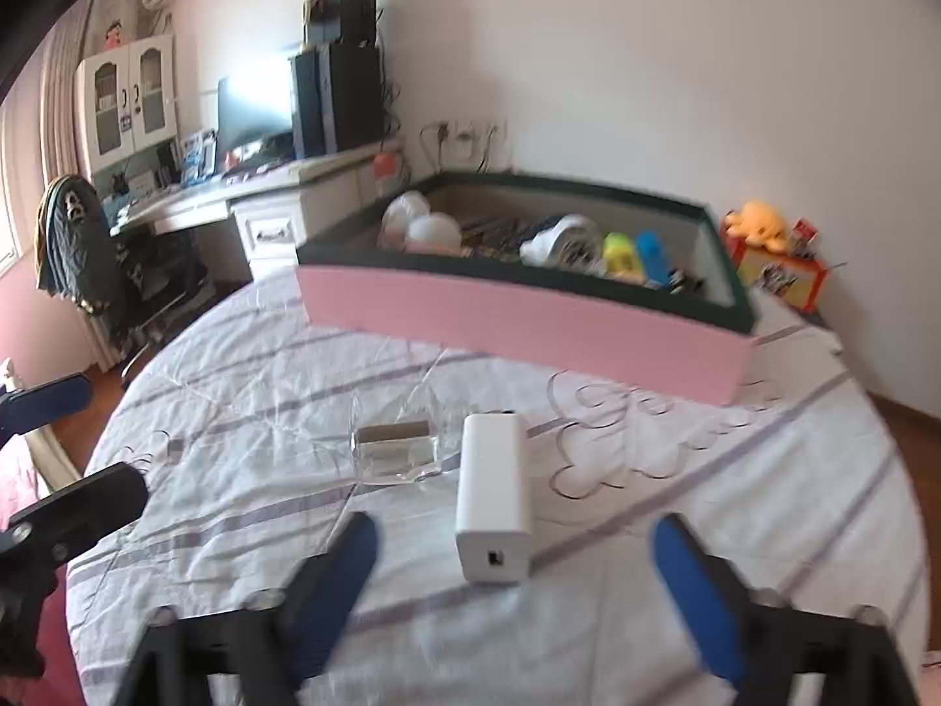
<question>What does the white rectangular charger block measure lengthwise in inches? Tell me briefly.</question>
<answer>Roughly 2.4 inches at its longest.</answer>
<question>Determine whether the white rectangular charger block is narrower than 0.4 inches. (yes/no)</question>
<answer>no</answer>
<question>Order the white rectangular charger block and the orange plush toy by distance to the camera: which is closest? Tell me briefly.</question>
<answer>The white rectangular charger block is closest.</answer>
